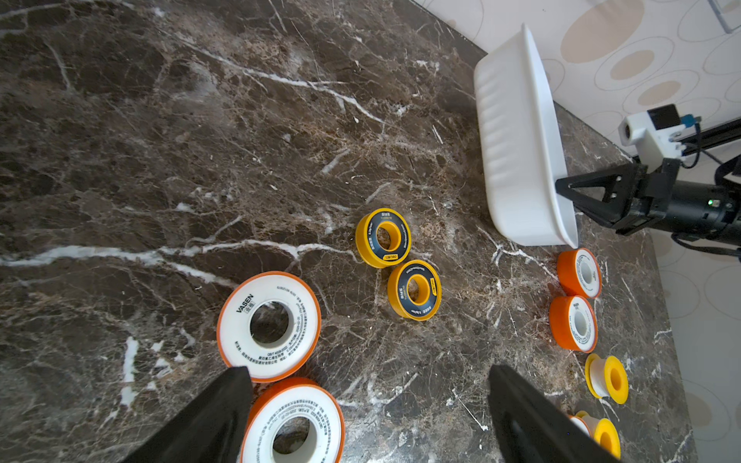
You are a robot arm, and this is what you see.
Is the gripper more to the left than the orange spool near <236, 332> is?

no

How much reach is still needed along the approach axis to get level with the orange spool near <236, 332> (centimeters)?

7.0 cm

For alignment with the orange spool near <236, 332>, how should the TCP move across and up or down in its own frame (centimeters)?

9.2 cm left / 5.3 cm down

